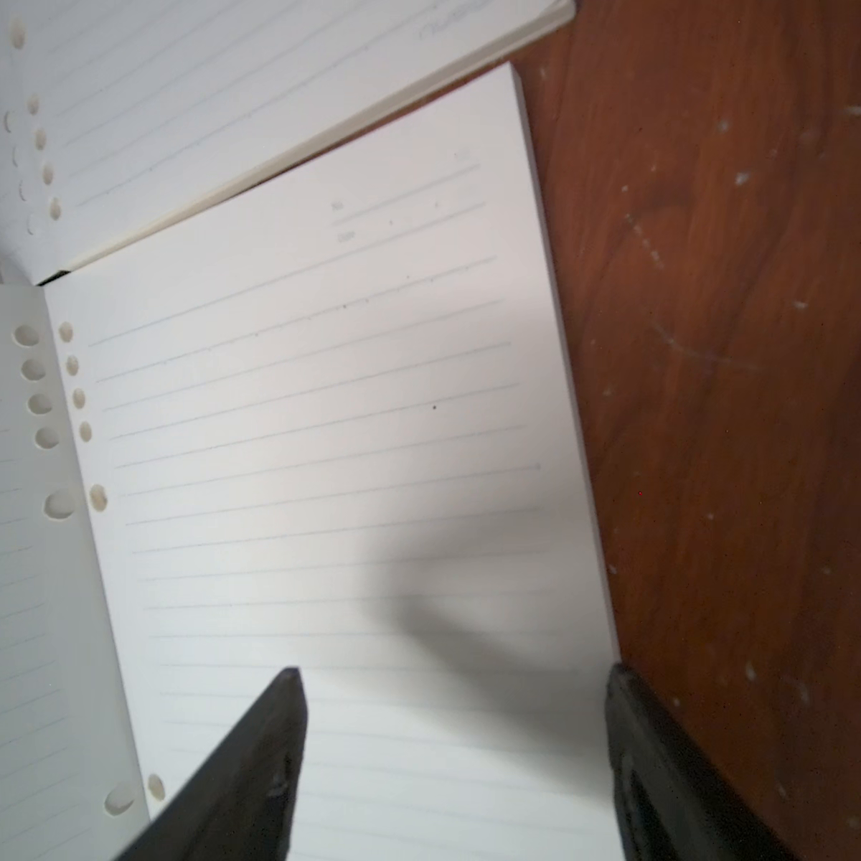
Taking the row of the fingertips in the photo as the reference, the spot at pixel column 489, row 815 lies below it.
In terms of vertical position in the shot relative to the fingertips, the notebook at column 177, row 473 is further up.
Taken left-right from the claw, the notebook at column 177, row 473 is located 81 mm left.
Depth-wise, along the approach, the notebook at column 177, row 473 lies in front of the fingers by 51 mm.
